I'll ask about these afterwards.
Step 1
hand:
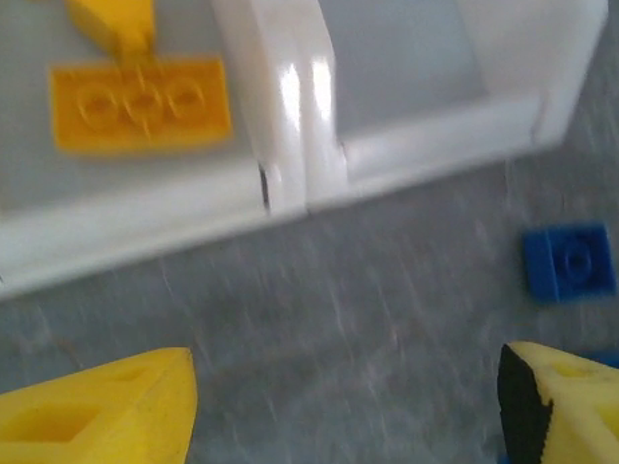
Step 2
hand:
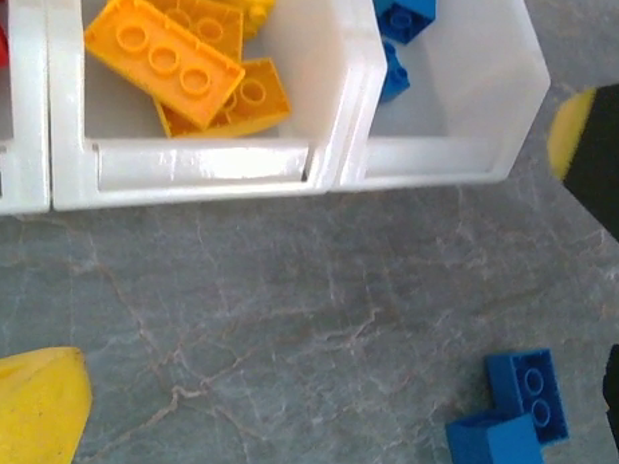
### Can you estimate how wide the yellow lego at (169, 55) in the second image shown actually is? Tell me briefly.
I'd put it at 3.2 centimetres.

